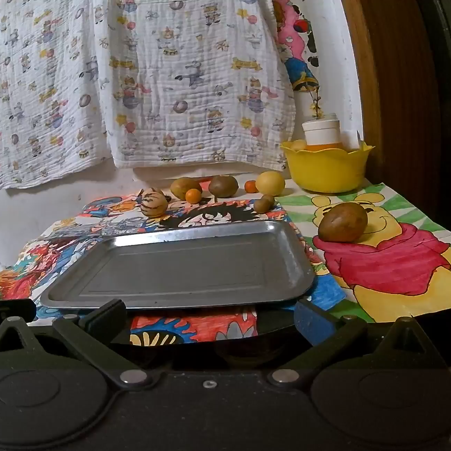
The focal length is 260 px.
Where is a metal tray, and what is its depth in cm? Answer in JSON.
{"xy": [252, 262], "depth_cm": 30.5}
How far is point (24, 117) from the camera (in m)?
0.59
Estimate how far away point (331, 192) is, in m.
0.49
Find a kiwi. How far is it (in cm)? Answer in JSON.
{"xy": [345, 223], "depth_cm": 30.0}
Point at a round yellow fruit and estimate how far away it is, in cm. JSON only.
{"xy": [269, 182], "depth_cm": 52.5}
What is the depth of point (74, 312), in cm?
24.8
